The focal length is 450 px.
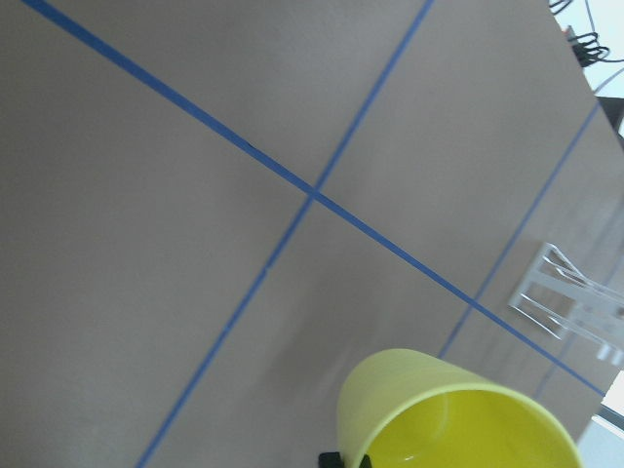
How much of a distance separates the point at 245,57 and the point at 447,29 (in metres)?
0.266

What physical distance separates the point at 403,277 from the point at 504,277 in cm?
24.4

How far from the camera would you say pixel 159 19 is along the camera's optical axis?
38.4 centimetres

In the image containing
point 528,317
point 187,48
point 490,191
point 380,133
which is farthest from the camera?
point 528,317

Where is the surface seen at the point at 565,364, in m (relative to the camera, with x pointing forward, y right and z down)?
(1.031, 0.577, 0.291)

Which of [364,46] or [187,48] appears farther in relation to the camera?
[364,46]

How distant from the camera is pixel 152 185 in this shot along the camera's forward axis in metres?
0.424

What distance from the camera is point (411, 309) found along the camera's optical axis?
2.223 feet

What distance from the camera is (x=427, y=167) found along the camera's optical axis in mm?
602

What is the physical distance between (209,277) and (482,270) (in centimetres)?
46.4

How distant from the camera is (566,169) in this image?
77.6cm

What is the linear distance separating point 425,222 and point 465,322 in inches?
9.06

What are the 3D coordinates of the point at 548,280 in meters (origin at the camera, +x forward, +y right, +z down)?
(0.780, 0.406, 0.075)

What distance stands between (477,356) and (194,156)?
0.632m

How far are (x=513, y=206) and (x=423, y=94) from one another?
0.281 meters

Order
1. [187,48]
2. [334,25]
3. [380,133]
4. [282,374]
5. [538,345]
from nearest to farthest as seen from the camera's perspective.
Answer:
[187,48] → [334,25] → [380,133] → [282,374] → [538,345]

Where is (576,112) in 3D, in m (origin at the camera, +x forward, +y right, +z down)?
(0.738, 0.431, -0.203)

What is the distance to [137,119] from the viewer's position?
39.9 centimetres

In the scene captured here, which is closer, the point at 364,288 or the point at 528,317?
the point at 364,288

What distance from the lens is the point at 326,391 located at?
0.636 m

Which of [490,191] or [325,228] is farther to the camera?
[490,191]

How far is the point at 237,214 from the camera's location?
0.478m

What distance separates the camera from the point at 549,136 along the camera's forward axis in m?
0.721
